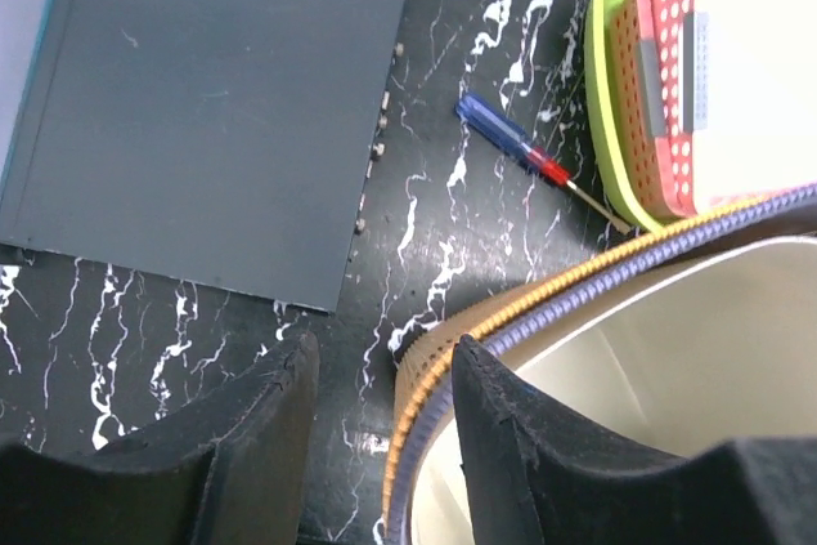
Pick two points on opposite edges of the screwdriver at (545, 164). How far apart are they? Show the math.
Physical size ≈ 19.6 cm
Edges: (459, 99), (630, 229)
Apparent size = sqrt((630 - 459)^2 + (229 - 99)^2) = 215 px
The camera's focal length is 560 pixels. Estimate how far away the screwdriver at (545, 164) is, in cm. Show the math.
Distance from the camera = focal length * physical size / apparent size = 560 * 19.6 / 215 = 51.1 cm
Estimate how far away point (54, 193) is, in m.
0.45
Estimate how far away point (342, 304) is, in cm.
50.0
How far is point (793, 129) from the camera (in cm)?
47.8
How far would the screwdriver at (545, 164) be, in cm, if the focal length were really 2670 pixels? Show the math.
Distance from the camera = focal length * physical size / apparent size = 2670 * 19.6 / 215 = 243.4 cm
